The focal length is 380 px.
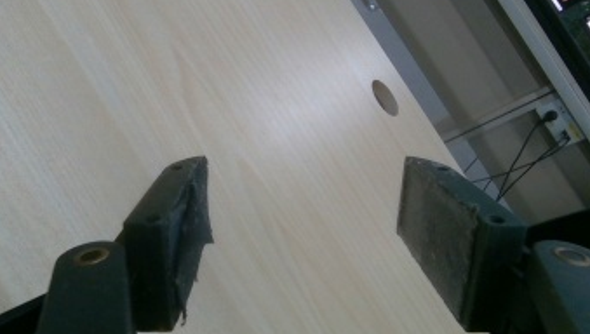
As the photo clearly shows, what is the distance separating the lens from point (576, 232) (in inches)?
53.59

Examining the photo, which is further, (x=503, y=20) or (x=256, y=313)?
(x=503, y=20)

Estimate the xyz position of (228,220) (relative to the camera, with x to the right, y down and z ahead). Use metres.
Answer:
(-0.042, 0.033, 0.234)

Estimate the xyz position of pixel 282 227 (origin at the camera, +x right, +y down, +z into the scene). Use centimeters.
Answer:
(-0.9, 4.2, 26.4)

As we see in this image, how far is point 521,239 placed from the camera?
0.235 feet

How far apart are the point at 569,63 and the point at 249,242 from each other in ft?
5.084

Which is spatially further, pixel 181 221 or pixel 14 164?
pixel 14 164

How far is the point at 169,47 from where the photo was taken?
0.254 m

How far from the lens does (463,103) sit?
1.851 meters

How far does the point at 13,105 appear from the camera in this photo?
0.556ft

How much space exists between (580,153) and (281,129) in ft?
6.132

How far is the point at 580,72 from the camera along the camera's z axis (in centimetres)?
135.8

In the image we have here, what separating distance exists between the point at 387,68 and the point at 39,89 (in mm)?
435

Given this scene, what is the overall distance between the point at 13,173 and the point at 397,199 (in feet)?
1.084

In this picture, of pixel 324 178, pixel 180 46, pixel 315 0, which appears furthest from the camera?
pixel 315 0

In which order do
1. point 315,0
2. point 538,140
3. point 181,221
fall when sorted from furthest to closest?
point 538,140
point 315,0
point 181,221

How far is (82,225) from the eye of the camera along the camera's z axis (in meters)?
0.172

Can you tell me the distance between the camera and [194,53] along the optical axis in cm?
26.9

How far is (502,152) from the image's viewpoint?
6.126ft

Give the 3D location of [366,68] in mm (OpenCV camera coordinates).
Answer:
(87, -122, 471)

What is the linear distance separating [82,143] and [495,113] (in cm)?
192.7

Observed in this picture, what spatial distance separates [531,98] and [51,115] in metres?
1.924

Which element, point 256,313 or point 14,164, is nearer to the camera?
point 14,164
